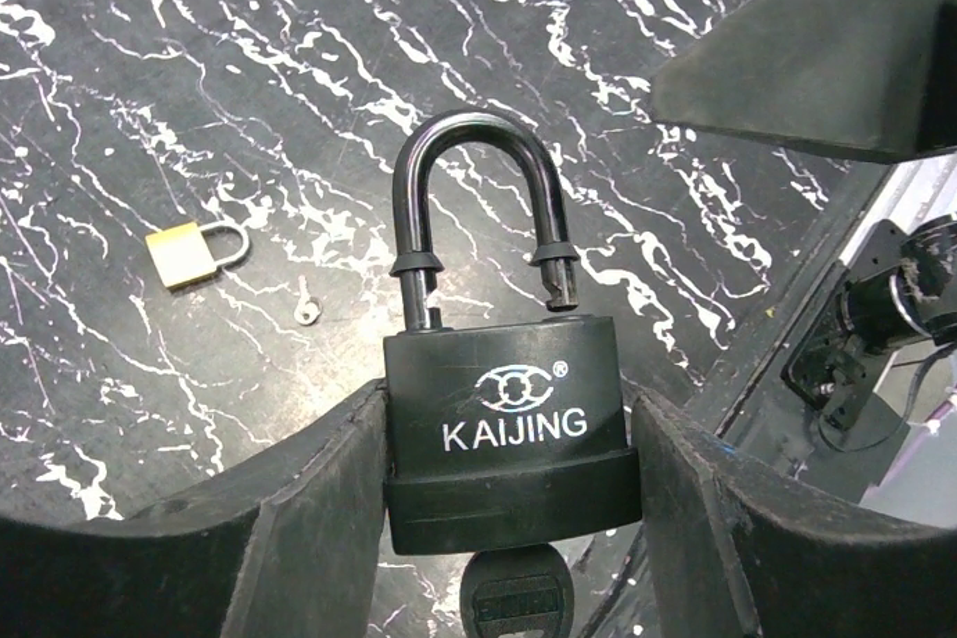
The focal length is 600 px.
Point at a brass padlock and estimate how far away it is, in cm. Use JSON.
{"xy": [178, 247], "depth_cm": 37.4}
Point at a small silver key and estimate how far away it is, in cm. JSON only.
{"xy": [308, 309], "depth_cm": 39.6}
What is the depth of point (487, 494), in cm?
12.4
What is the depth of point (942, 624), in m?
0.046
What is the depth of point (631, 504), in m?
0.129
